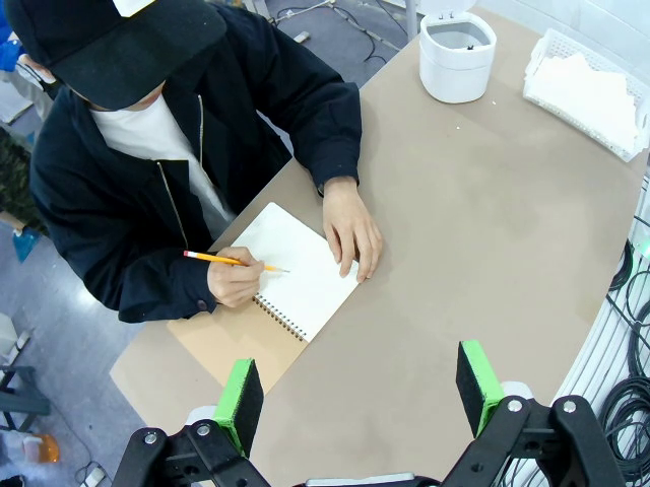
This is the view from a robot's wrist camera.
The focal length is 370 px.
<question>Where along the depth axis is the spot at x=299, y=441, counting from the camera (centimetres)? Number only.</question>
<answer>48.2</answer>
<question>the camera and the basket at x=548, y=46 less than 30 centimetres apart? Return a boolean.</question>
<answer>False</answer>
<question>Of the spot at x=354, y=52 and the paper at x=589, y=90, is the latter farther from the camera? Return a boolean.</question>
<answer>False</answer>
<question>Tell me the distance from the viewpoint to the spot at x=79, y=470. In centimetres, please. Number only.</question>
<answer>128.0</answer>
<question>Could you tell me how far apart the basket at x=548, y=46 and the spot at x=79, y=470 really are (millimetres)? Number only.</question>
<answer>2407</answer>
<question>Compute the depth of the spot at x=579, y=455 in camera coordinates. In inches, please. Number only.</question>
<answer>2.8</answer>
